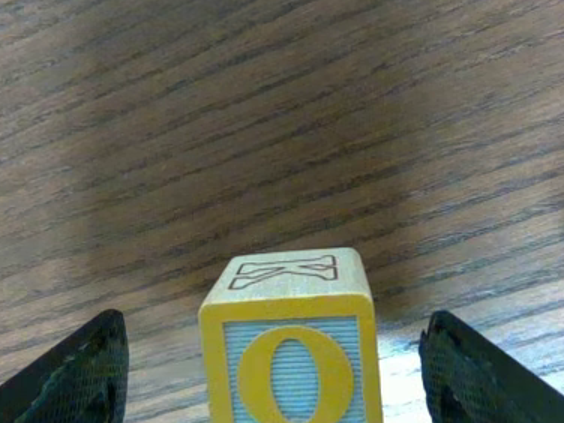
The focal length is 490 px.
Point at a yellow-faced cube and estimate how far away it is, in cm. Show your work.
Position in the image: (288, 329)
Opposite edges: (205, 352), (375, 340)
Apparent size = √((375 − 205)² + (352 − 340)²) = 170 px
Real size ≈ 2.8 cm
Depth = focal length × real size / apparent size = 490 × 2.8 / 170 = 8.1 cm
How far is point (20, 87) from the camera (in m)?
0.114
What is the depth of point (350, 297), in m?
0.079
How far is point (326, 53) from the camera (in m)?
0.107
